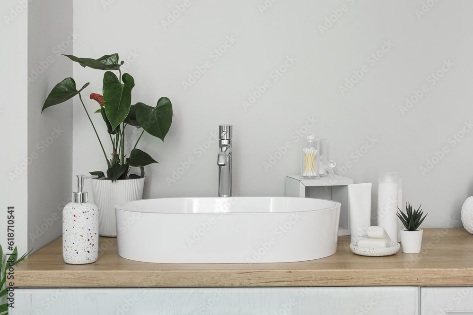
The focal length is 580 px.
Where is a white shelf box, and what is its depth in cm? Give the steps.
Location: (323, 192)
Edges: (288, 175), (349, 208)
Span in pixels = √((349 − 288)² + (208 − 175)²) = 69 px
Real span ≈ 17.7 cm
Distance = focal length × real span / span in pixels = 580 × 17.7 / 69 = 148.8 cm
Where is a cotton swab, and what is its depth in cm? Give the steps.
Location: (309, 162)
Edges: (309, 176), (310, 148)
Span in pixels = √((310 − 309)² + (176 − 148)²) = 28 px
Real span ≈ 7.6 cm
Distance = focal length × real span / span in pixels = 580 × 7.6 / 28 = 157.4 cm
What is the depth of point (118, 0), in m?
1.559
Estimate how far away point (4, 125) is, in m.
1.257
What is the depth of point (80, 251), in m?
1.201
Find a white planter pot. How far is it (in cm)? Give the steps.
Location: (113, 198)
Edges: (98, 233), (127, 179)
Span in pixels = √((127 − 98)² + (233 − 179)²) = 61 px
Real span ≈ 14.9 cm
Distance = focal length × real span / span in pixels = 580 × 14.9 / 61 = 141.7 cm
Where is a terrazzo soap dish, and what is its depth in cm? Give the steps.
Location: (375, 250)
Edges: (351, 250), (398, 249)
Span in pixels = √((398 − 351)² + (250 − 249)²) = 47 px
Real span ≈ 10.2 cm
Distance = focal length × real span / span in pixels = 580 × 10.2 / 47 = 125.9 cm
